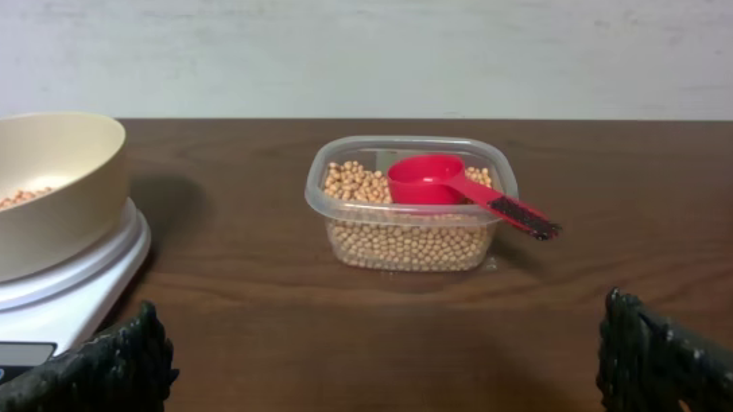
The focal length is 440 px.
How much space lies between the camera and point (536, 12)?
1.765ft

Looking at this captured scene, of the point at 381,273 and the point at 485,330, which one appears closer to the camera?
the point at 485,330

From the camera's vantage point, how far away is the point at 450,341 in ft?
0.977

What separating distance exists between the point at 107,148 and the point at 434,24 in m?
0.398

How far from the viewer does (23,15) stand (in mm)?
545

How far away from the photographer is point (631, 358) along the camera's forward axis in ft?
0.257

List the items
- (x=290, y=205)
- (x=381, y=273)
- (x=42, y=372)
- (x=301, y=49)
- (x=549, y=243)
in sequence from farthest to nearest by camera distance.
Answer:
(x=301, y=49), (x=290, y=205), (x=549, y=243), (x=381, y=273), (x=42, y=372)

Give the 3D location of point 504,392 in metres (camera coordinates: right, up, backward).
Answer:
(0.083, -0.112, -0.265)

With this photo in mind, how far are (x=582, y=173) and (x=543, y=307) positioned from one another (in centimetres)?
22.5

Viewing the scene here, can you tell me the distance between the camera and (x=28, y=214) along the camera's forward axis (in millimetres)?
259

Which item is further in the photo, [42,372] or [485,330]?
[485,330]

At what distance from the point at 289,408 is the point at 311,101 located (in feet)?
1.430

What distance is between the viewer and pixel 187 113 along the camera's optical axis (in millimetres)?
618

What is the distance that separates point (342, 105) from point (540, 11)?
28.4 centimetres

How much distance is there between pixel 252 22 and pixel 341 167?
0.290m

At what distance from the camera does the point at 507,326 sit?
0.306 m

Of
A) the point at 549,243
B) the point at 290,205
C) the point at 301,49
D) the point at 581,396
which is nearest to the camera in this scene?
the point at 581,396

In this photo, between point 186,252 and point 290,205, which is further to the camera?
point 290,205

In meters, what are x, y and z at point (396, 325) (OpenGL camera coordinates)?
(0.021, -0.083, -0.310)

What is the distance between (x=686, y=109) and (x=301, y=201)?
1.856 feet

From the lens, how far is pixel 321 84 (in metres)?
0.592

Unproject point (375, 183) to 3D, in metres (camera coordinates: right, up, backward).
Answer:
(0.007, 0.019, -0.360)

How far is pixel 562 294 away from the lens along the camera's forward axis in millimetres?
329
